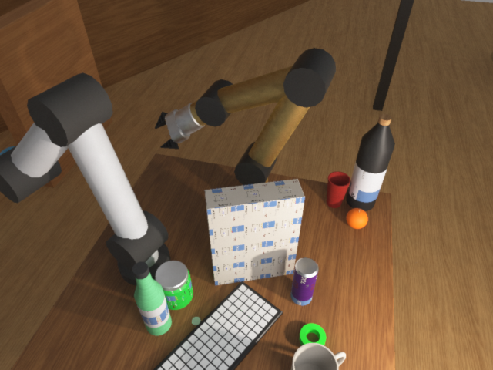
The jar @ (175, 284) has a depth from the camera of eighty-seven centimetres.
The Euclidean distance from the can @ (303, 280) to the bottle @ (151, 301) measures thirty-three centimetres.
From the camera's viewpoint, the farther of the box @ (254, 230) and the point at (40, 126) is the box @ (254, 230).
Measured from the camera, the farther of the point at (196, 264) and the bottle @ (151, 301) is the point at (196, 264).
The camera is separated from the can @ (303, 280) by eighty-six centimetres.
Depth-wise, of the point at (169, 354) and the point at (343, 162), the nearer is the point at (169, 354).
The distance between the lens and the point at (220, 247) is eighty-seven centimetres.
